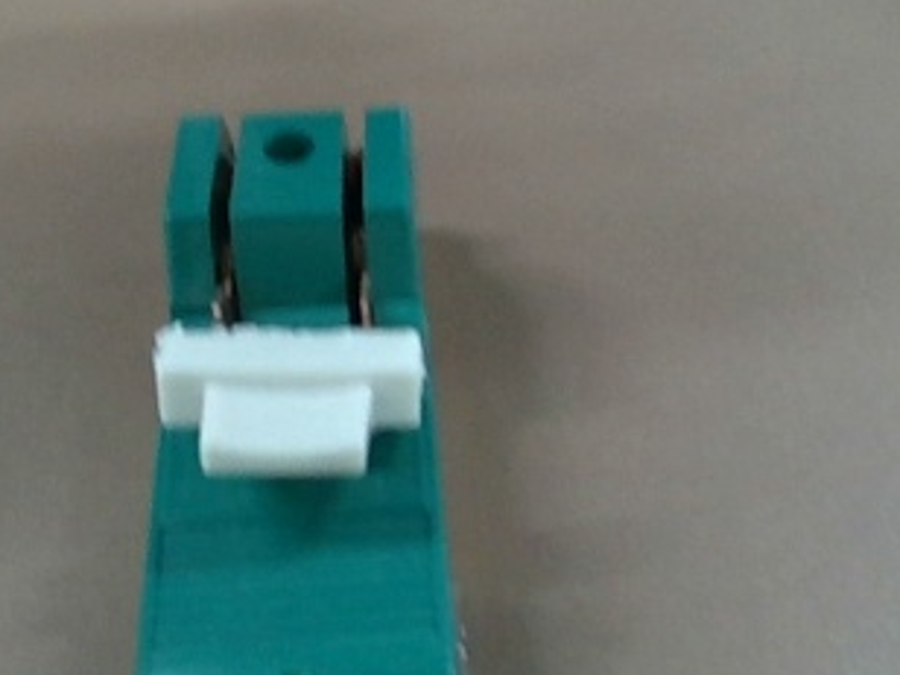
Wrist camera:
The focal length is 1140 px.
Prompt: What's the real length of the white lever seen at (284, 393), longest dimension? Tell me briefly.
Response: My estimate is 3.7 cm.

Prompt: Can you tell how far the white lever seen at (284, 393) is from the camera? Tell me briefly.
Response: It's about 15.8 cm away.

Prompt: How far away does the switch seen at (296, 509) sit from the point where this was shot? Tell me briefly.
Response: The switch seen at (296, 509) sits about 16.5 cm away.

